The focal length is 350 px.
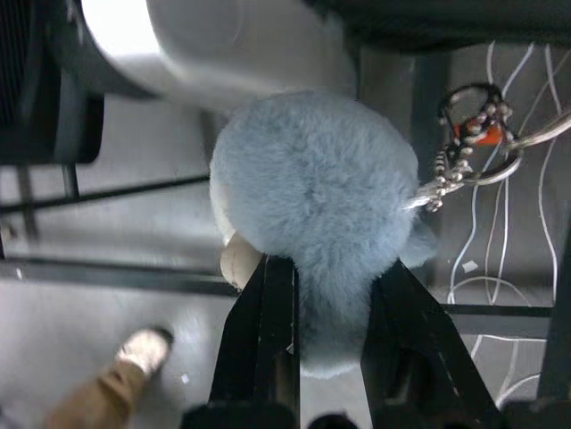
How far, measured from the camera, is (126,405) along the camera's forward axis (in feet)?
2.582

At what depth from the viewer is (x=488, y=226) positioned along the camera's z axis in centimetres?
70.1

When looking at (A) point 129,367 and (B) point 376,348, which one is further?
(A) point 129,367

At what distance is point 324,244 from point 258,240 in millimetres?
15

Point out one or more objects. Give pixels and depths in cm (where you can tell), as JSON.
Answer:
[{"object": "fluffy grey-blue pompom charm", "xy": [312, 205], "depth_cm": 7.4}, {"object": "metal ring", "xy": [473, 148]}]

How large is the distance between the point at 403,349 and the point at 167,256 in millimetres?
853

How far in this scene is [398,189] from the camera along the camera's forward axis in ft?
0.244

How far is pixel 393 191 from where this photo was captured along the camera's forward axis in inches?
2.91

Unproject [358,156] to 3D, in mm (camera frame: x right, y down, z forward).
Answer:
(16, -12, 74)

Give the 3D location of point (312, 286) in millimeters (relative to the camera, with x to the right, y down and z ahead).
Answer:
(7, 16, 76)

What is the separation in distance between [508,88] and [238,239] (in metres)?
0.755

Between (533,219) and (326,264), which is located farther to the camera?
(533,219)

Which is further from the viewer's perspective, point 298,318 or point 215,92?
point 215,92

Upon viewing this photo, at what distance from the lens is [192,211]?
82.5 cm

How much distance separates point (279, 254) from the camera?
79 mm

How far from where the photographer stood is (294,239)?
0.076 metres

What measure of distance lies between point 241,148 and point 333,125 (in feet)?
0.067

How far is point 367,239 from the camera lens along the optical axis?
0.074 m
